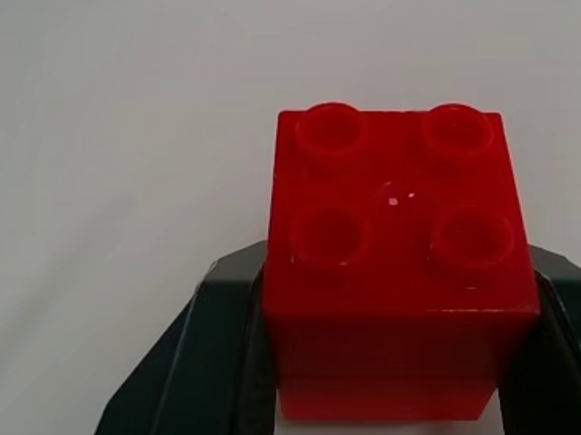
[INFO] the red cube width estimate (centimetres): 3.1
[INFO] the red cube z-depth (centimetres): 7.3
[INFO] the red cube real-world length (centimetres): 4.4
